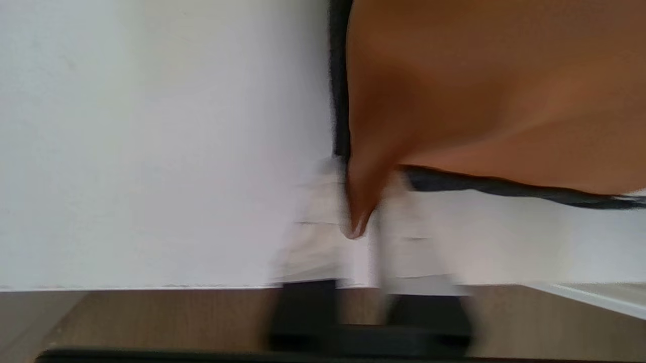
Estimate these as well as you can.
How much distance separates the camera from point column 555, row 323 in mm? ~1013 mm
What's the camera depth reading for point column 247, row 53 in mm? ~164 mm
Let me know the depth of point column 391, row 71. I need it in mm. ~120 mm
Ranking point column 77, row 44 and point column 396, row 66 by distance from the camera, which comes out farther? point column 77, row 44
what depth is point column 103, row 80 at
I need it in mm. ~166 mm
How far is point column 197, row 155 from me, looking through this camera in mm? ~176 mm
